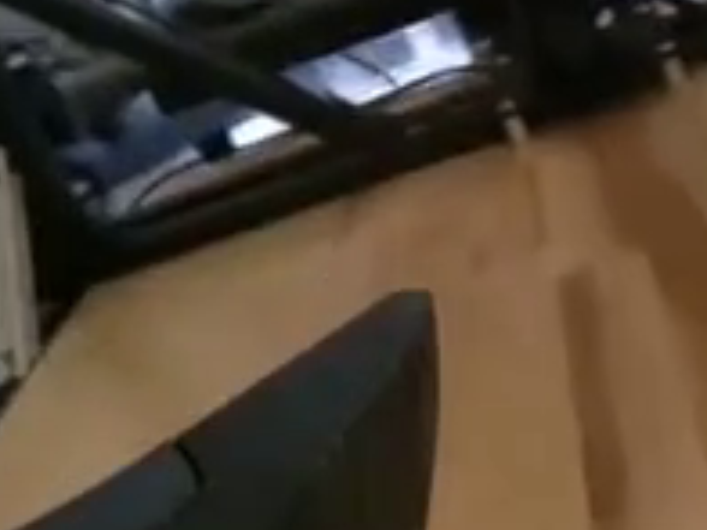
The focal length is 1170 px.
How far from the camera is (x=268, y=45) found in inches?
44.28

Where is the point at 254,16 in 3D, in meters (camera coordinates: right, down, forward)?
(-0.090, -0.235, 1.122)

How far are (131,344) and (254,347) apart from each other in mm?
101

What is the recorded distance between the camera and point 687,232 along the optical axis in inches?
21.04

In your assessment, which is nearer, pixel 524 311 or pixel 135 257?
pixel 524 311

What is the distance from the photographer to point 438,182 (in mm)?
738

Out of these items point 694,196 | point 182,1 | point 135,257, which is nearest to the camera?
point 694,196

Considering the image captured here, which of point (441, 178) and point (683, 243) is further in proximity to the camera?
point (441, 178)

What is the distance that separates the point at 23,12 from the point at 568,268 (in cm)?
39.9

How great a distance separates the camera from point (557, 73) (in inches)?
28.95

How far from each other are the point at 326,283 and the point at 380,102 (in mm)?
270

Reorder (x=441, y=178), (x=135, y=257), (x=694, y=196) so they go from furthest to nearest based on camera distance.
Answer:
(x=135, y=257) → (x=441, y=178) → (x=694, y=196)

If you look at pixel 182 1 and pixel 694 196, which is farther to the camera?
pixel 182 1

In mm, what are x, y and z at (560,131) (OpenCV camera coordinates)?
(131, -84, 726)

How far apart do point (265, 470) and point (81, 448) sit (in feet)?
1.817

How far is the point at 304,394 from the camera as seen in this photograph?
8.5cm

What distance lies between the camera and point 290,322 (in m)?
0.639

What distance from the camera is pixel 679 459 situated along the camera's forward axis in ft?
1.304

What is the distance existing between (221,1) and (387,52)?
0.171 m

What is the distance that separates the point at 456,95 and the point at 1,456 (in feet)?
1.138

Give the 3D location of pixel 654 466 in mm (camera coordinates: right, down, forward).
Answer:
(104, 70, 400)

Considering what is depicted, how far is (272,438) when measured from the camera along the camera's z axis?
78 mm

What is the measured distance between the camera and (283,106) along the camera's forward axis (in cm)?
76.6
